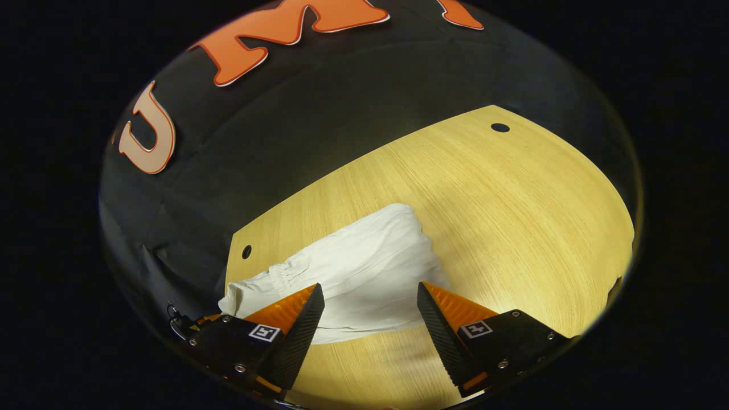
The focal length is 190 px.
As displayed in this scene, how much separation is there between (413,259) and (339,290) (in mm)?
118

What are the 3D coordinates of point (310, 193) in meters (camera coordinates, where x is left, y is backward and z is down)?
(0.165, -0.522, -0.052)

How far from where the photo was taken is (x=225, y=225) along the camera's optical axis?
1.801ft

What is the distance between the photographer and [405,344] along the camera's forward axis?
0.188 m

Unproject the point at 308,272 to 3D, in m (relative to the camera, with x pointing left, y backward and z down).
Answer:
(0.103, -0.303, 0.130)

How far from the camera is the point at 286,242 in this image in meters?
0.439

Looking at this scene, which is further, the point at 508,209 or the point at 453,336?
the point at 508,209

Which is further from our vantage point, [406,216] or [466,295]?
[406,216]

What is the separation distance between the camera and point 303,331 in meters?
0.082

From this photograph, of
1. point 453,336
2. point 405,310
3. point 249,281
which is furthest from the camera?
point 249,281

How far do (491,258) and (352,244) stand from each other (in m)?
0.225

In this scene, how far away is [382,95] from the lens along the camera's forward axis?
1.148 ft

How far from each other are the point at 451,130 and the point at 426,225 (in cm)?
33.6

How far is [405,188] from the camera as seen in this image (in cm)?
37.3

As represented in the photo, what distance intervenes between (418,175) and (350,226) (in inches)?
7.55

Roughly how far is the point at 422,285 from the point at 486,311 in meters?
0.063

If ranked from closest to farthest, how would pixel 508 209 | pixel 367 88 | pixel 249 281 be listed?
pixel 508 209 < pixel 367 88 < pixel 249 281

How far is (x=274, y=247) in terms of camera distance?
0.448m

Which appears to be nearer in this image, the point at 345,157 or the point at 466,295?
the point at 466,295

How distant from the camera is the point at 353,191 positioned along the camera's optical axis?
441 mm

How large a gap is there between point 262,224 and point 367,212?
1.306 feet

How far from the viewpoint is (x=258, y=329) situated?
0.201 ft

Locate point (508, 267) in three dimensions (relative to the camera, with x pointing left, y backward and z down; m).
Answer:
(-0.206, -0.192, 0.095)
